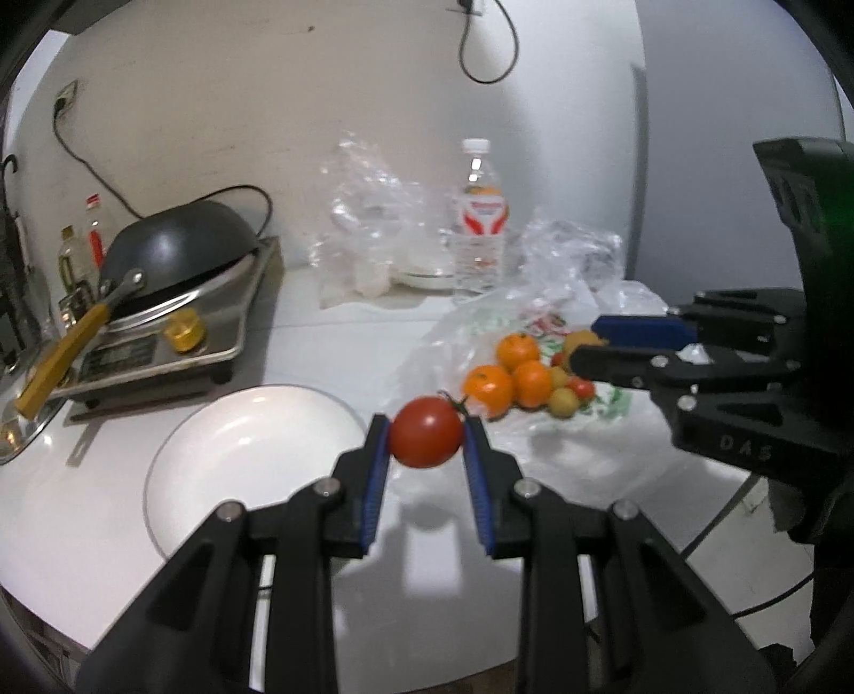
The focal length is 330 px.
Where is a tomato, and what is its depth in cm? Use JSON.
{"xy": [426, 431], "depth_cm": 10.7}
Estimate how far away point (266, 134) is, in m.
0.494
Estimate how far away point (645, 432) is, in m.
0.232
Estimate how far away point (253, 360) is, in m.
0.349
